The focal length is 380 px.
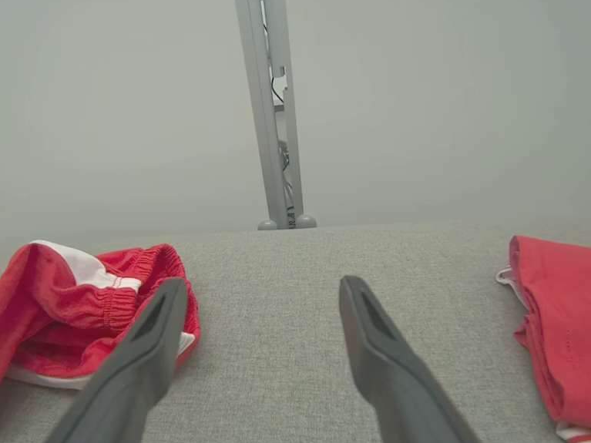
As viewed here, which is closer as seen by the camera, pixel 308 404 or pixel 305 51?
pixel 308 404

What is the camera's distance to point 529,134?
65.3 cm

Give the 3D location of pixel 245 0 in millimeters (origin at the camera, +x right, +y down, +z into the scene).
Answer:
(-78, -338, 605)

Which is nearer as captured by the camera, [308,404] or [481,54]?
[308,404]

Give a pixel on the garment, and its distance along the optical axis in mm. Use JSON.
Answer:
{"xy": [19, 309], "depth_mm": 212}

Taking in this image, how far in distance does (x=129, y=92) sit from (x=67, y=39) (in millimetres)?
129

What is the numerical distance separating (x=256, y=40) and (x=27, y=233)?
0.629 metres

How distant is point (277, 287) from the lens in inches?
12.91

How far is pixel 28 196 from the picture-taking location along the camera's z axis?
0.746 metres

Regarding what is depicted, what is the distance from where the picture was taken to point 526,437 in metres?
0.187

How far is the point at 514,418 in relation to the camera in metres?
0.198

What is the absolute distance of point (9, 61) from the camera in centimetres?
64.4

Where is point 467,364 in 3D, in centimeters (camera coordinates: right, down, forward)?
(10.3, 8.7, 23.3)

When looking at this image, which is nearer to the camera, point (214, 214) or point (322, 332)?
point (322, 332)

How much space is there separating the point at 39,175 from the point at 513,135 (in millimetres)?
867

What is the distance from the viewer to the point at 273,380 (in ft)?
0.757

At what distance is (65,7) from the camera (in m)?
0.611

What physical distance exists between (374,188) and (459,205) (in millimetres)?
152
